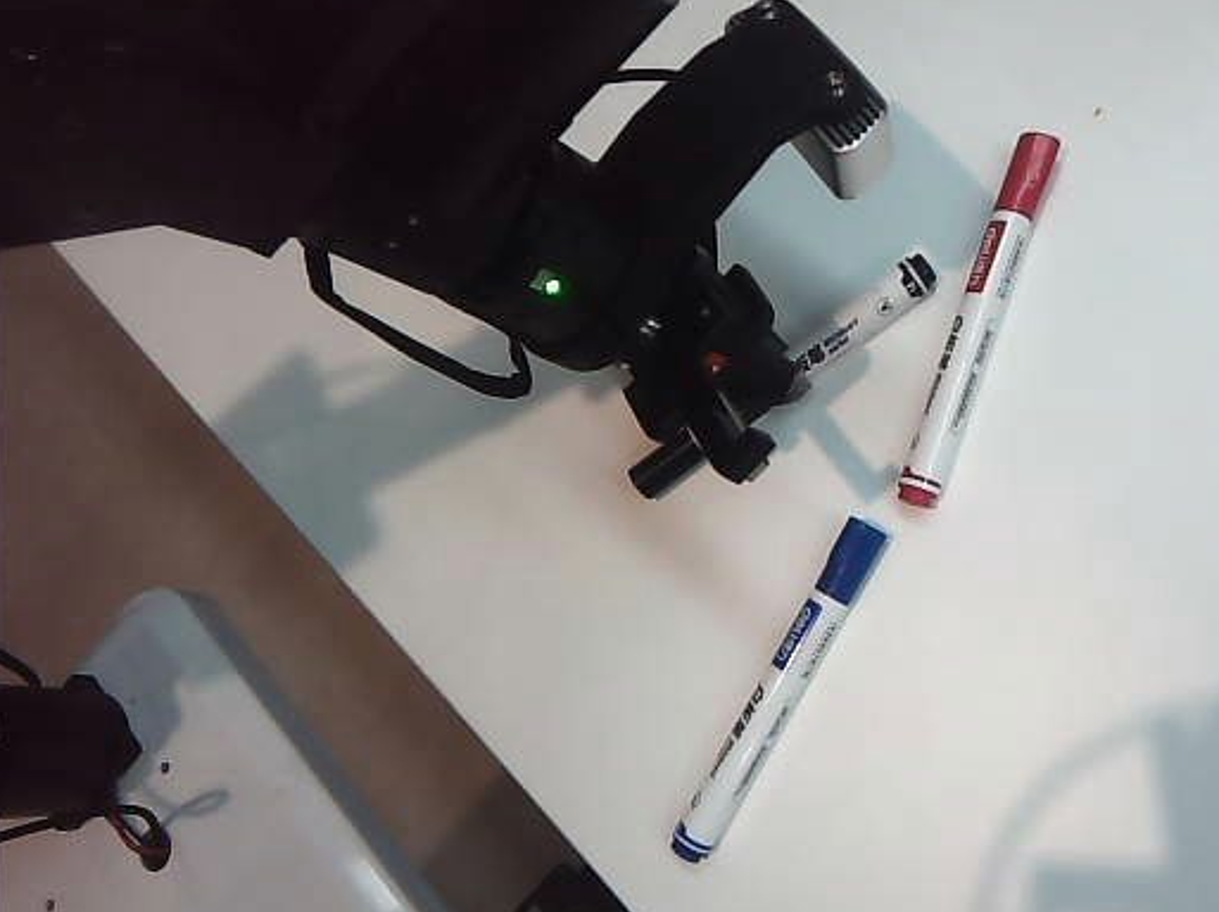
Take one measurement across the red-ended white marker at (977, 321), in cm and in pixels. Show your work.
Physical span: about 14.4 cm
Opposite edges: (916, 503), (1041, 134)
Span in the image = sqrt((1041 - 916)^2 + (503 - 134)^2) = 390 px
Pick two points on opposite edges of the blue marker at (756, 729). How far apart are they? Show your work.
Physical span: about 14.5 cm
Opposite edges: (684, 859), (873, 523)
Span in the image = sqrt((873 - 684)^2 + (859 - 523)^2) = 386 px
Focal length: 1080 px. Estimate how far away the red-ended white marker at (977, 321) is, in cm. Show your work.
Distance from the camera = focal length * physical span / span in the image = 1080 * 14.4 / 390 = 39.9 cm
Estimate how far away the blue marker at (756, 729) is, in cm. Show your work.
Distance from the camera = focal length * physical span / span in the image = 1080 * 14.5 / 386 = 40.6 cm
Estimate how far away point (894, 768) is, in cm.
39.8
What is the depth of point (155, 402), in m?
1.617
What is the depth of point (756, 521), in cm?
43.0
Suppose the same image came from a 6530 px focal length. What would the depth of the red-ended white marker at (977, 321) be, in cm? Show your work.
Distance from the camera = focal length * physical span / span in the image = 6530 * 14.4 / 390 = 241.1 cm
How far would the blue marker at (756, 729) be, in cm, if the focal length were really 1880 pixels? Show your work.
Distance from the camera = focal length * physical span / span in the image = 1880 * 14.5 / 386 = 70.6 cm
